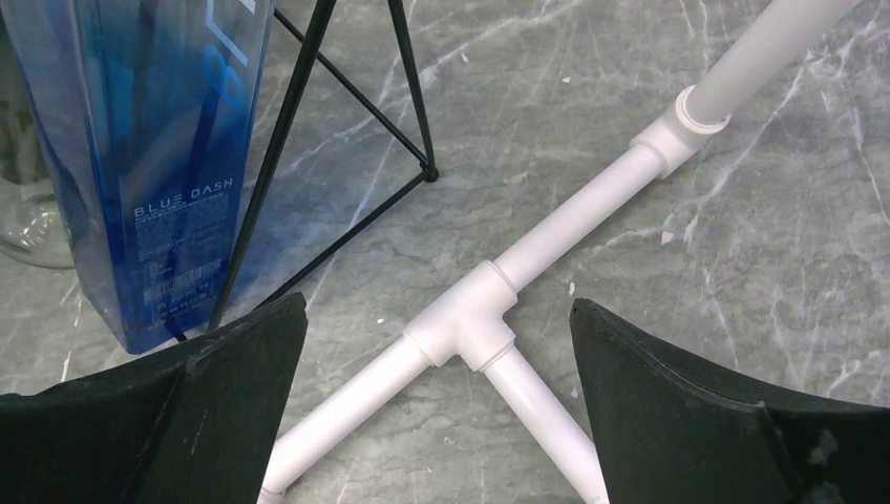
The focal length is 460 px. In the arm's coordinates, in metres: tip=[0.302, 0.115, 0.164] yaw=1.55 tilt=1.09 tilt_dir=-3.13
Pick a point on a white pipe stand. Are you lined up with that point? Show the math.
White pipe stand: pixel (463, 316)
Where the gripper would land if it went straight down: (457, 327)
Error right in the picture: about 0.004 m
Error up in the picture: about 0.006 m
Picture right, in the arm's axes = (cos(yaw), sin(yaw)) = (cos(1.55), sin(1.55)) = (0.021, 1.000)
Picture up, in the arm's axes = (-sin(yaw), cos(yaw)) = (-1.000, 0.021)
Move = error right * picture right + error up * picture up = 0.004 * (0.021, 1.000) + 0.006 * (-1.000, 0.021) = (-0.006, 0.004) m
New position = tip + move = (0.302, 0.115) + (-0.006, 0.004) = (0.296, 0.119) m
Distance to move = sqrt((-0.006)^2 + 0.004^2) = 0.007 m
Lined up (within 0.02 m)? 0.007 < 0.02, so yes
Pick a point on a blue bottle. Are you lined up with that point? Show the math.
Blue bottle: pixel (136, 158)
Where the gripper would land if it went straight down: (457, 327)
Error right in the picture: about -0.109 m
Error up in the picture: about 0.054 m
Picture right, in the arm's axes = (cos(yaw), sin(yaw)) = (cos(1.55), sin(1.55)) = (0.021, 1.000)
Picture up, in the arm's axes = (-sin(yaw), cos(yaw)) = (-1.000, 0.021)
Move = error right * picture right + error up * picture up = -0.109 * (0.021, 1.000) + 0.054 * (-1.000, 0.021) = (-0.056, -0.108) m
New position = tip + move = (0.302, 0.115) + (-0.056, -0.108) = (0.246, 0.007) m
Distance to move = sqrt((-0.056)^2 + (-0.108)^2) = 0.122 m
Lined up (within 0.02 m)? 0.122 >= 0.02, so no
